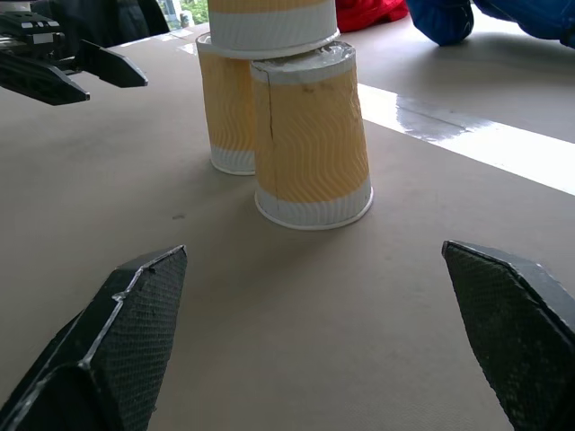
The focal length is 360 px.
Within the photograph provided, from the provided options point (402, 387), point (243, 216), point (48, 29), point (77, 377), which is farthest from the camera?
point (48, 29)

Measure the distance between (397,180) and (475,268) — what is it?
0.147 m

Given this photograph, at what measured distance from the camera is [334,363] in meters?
0.135

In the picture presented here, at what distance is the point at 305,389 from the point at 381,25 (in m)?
0.569

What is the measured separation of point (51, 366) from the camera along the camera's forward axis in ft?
0.185

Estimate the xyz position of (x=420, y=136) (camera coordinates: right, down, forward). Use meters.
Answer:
(0.102, -0.058, 0.263)

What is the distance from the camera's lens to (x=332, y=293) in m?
0.162

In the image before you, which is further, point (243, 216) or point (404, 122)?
point (404, 122)

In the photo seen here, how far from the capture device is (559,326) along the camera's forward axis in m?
0.060

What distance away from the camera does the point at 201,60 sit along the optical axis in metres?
0.222

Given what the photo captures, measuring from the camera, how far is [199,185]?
25.1 cm

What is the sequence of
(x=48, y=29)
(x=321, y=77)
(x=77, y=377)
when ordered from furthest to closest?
(x=48, y=29) → (x=321, y=77) → (x=77, y=377)

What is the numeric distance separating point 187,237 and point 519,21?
0.369 metres

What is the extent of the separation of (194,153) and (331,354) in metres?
0.206

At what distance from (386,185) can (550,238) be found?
8.8cm

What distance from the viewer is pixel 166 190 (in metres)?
0.252

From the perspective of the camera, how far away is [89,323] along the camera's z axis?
0.207 ft

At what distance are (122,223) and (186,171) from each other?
0.064 metres

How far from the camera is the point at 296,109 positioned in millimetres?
167

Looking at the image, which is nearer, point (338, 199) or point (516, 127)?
point (338, 199)

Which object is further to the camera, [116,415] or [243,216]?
[243,216]

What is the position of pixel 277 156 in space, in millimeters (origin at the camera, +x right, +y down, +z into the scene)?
(-3, -30, 182)

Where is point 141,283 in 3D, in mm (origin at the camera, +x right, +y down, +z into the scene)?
(-30, 14, 75)
